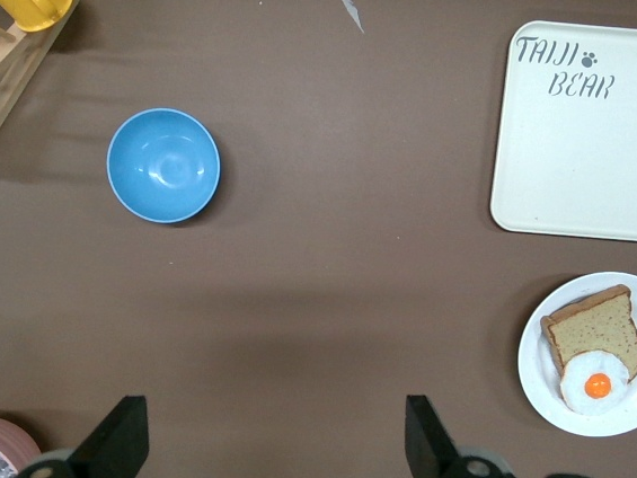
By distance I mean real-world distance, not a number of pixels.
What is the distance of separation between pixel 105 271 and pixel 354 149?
1.215 ft

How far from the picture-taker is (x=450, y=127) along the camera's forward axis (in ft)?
1.872

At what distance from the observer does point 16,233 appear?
571 millimetres

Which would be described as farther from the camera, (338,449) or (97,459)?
(338,449)

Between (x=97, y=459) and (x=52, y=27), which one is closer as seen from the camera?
(x=97, y=459)

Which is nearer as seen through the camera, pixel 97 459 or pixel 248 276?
pixel 97 459

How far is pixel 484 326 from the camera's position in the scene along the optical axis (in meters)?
0.596

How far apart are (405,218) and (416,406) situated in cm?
45.6

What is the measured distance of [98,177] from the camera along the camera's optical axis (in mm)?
567

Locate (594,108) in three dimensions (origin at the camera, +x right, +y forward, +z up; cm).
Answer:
(35.6, 56.9, 16.8)

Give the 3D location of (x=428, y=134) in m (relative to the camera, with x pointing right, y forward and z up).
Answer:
(0.143, 0.571, 0.135)

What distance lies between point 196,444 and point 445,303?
397 mm

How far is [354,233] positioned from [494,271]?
0.194 metres

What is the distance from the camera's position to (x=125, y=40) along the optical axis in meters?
0.553

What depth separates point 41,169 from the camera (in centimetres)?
56.5

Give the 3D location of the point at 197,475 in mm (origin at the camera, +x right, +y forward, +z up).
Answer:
(-170, 607, -334)

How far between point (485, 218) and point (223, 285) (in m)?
0.359

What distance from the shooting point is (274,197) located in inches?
22.61

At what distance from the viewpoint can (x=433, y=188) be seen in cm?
57.7

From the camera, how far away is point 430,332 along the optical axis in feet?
1.951

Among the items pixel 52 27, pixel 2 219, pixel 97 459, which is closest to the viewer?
pixel 97 459

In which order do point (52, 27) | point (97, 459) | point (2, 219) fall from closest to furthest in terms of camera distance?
point (97, 459) → point (52, 27) → point (2, 219)

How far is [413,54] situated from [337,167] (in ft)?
0.567
